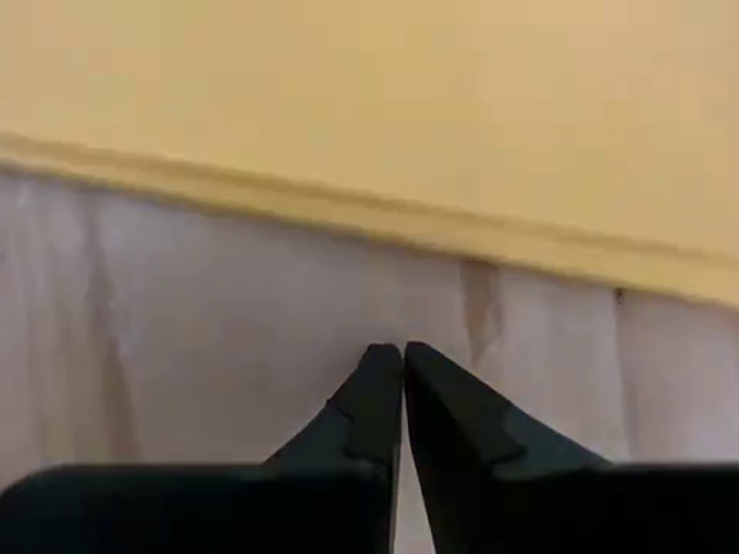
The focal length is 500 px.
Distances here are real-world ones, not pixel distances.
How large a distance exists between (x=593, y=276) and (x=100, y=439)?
12.1 cm

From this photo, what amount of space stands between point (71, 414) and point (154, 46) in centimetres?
7.4

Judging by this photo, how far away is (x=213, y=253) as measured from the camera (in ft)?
0.329

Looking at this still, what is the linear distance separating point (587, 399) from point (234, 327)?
91 millimetres

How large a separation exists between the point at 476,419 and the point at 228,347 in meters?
0.054

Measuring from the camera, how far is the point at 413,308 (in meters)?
0.116

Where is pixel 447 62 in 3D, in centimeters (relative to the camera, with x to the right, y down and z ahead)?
(1.9, -5.2, 12.2)

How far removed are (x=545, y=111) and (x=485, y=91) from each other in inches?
0.70

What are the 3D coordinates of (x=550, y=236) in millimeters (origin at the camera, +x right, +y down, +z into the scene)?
(46, -10, 129)

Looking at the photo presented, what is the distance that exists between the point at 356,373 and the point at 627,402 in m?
0.087

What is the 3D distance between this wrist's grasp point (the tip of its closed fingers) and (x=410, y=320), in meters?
0.012

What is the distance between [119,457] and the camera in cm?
9.4

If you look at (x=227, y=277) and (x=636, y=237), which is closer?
(x=227, y=277)

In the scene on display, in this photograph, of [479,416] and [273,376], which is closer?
[479,416]

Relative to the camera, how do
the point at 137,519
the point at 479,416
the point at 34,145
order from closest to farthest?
the point at 137,519, the point at 479,416, the point at 34,145

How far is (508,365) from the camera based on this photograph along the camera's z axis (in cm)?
12.3

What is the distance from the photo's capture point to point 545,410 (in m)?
0.126

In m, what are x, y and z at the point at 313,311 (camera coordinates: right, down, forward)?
(-0.012, 0.008, 0.108)

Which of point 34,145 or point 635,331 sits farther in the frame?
point 635,331

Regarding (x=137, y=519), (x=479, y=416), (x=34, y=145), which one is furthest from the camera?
(x=34, y=145)

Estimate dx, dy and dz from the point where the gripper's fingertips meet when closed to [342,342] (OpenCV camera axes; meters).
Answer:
(-0.014, -0.006, 0.000)

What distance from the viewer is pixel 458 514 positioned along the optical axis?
0.226 ft

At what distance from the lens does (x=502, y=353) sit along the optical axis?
12.2 centimetres

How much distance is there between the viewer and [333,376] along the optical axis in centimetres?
10.9

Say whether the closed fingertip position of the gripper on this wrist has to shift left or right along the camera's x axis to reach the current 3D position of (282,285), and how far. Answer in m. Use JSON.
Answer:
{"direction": "left", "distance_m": 0.027}

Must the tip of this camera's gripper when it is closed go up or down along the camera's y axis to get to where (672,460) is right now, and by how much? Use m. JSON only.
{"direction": "down", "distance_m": 0.031}

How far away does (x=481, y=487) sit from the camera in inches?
2.34
